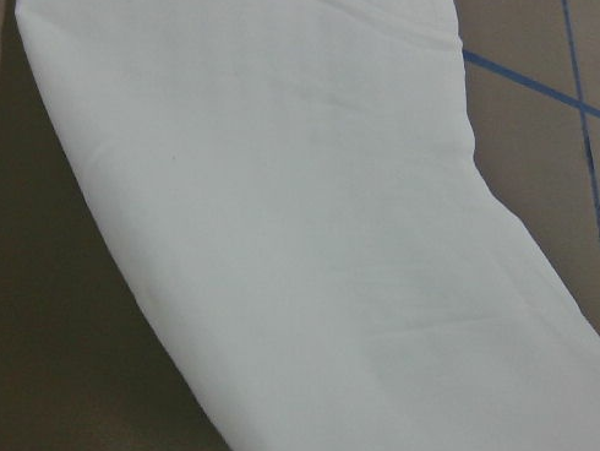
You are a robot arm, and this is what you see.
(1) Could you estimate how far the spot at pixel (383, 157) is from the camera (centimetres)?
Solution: I'd estimate 39.0 cm.
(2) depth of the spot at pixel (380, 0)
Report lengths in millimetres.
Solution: About 436 mm.
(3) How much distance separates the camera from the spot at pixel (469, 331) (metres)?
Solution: Looks like 0.365 m.
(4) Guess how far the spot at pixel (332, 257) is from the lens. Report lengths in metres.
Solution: 0.332 m or so.
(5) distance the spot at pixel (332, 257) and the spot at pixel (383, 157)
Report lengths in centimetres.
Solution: About 9.5 cm, straight-line.
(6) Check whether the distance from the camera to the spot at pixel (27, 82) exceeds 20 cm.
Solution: Yep.
